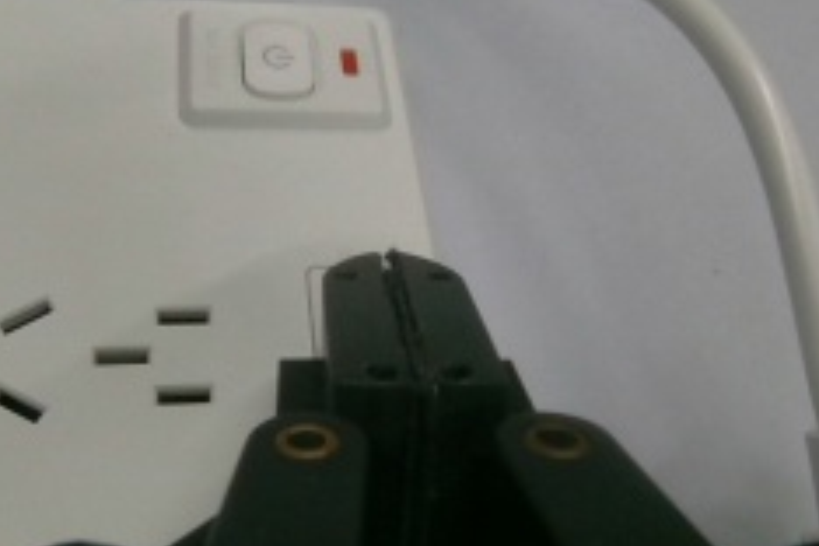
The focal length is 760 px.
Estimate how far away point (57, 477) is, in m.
0.102
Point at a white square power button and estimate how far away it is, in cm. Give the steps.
Pixel: (278, 61)
Edge pixels: (180, 66), (383, 66)
Size in pixels = 383 − 180 = 203 px
Physical size ≈ 3.8 cm
Distance = focal length × physical size / size in pixels = 760 × 3.8 / 203 = 14.2 cm
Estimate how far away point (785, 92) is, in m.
0.194
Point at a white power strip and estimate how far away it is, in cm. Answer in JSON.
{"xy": [166, 162], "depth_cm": 12.9}
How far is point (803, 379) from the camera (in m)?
0.152
